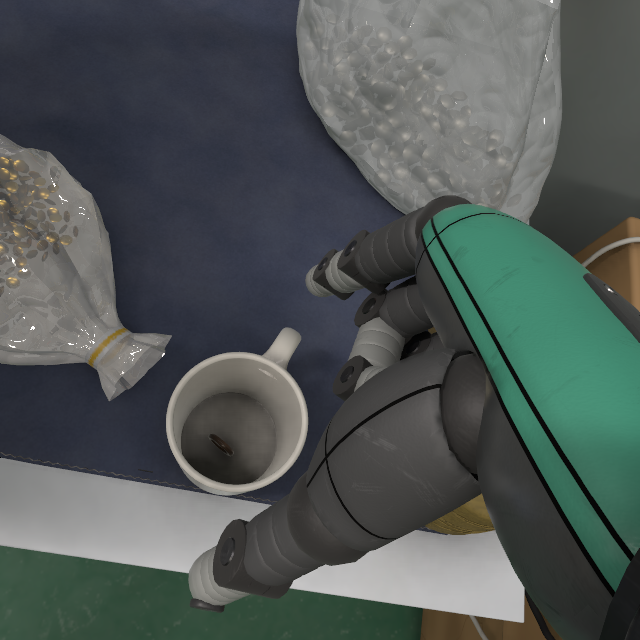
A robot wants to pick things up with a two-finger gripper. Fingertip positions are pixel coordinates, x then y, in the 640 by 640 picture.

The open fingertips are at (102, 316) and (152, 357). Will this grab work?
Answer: Yes

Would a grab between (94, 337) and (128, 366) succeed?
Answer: Yes

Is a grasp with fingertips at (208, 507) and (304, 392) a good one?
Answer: Yes

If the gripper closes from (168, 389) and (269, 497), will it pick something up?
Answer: Yes

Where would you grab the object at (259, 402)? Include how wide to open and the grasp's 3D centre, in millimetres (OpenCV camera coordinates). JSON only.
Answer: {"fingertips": [[178, 403], [276, 481]], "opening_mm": 90, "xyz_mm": [-67, 88, 398]}

